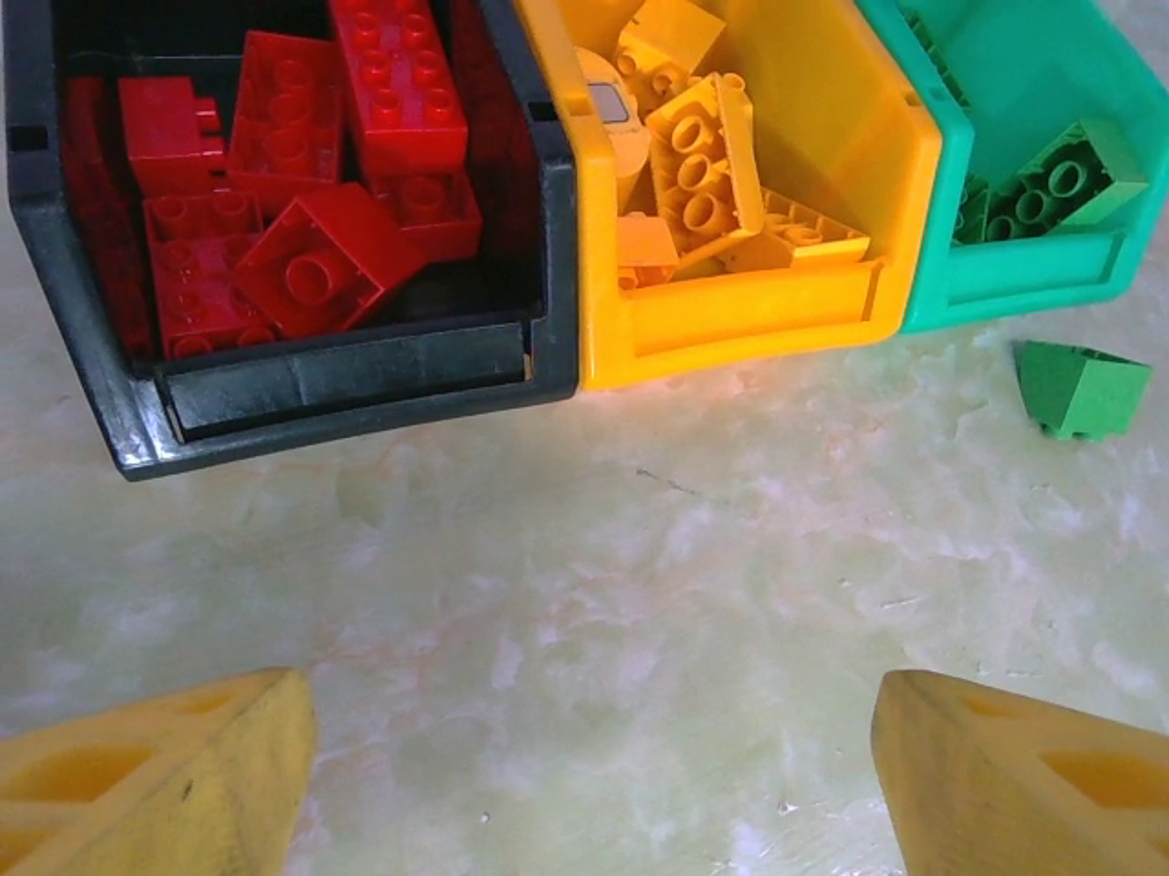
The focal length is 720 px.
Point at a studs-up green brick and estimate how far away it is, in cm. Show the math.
Position in the image: (1082, 393)
Endpoints: (1075, 437), (1086, 348)
Size in pixels = sqrt((1086 - 1075)^2 + (437 - 348)^2) = 90 px
True size ≈ 3.4 cm
Distance from the camera = focal length * true size / size in pixels = 720 * 3.4 / 90 = 27.2 cm
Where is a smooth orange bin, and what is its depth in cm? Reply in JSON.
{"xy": [846, 135], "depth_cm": 24.3}
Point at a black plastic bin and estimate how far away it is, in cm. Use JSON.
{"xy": [477, 338], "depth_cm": 19.4}
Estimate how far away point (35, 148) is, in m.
0.145
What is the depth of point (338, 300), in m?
0.197
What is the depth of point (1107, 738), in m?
0.070
